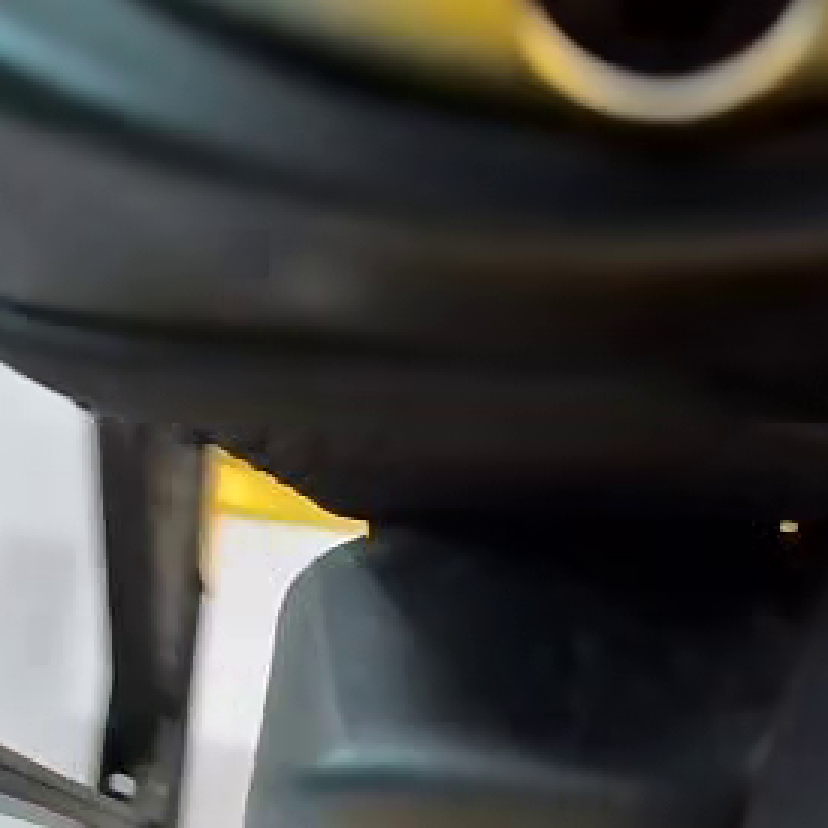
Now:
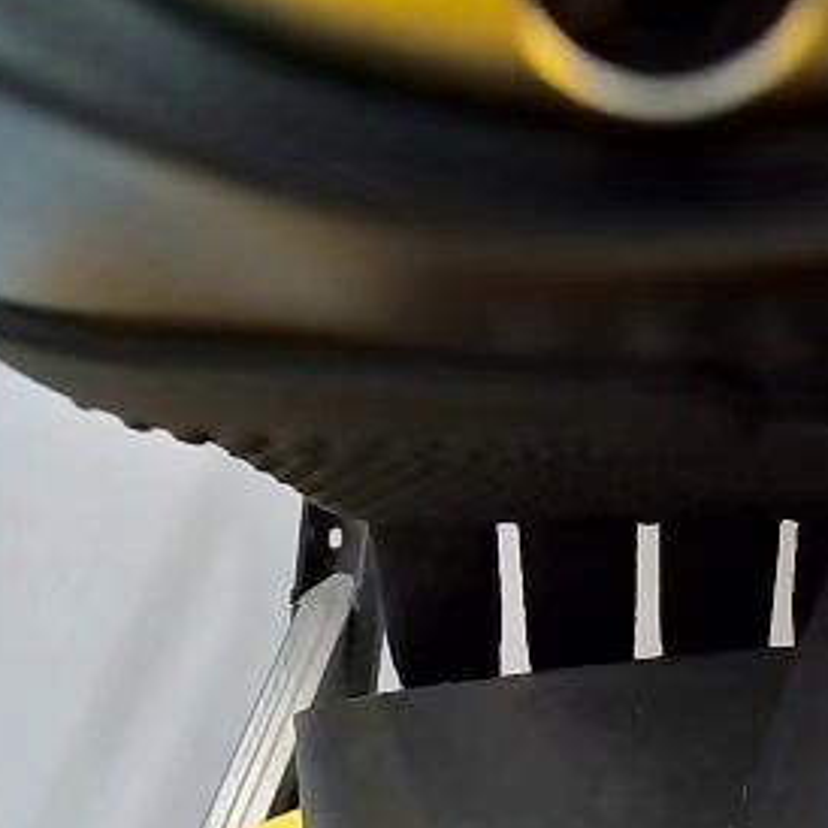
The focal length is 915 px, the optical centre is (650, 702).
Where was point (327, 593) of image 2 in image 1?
out of view
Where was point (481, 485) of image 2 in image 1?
on the gripper
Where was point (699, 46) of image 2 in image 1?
on the gripper
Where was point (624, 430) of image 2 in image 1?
on the gripper
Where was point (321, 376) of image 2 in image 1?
on the gripper
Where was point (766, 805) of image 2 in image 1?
on the gripper
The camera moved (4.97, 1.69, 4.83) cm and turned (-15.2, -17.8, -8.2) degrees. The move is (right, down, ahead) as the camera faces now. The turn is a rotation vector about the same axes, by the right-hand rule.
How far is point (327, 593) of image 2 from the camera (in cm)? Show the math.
In image 1: out of view, so can't triangulate
Estimated depth ~ 48.1 cm
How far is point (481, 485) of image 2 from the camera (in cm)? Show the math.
In image 1: it moves with the camera, so can't triangulate
Estimated depth ~ 8.4 cm
